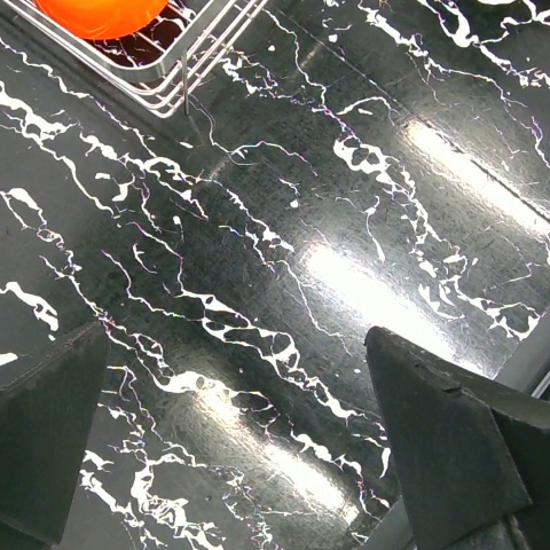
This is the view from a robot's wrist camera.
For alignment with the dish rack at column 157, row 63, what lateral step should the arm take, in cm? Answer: Estimate: 4.5cm left.
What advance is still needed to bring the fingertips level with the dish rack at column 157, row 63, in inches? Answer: 6.1in along the approach axis.
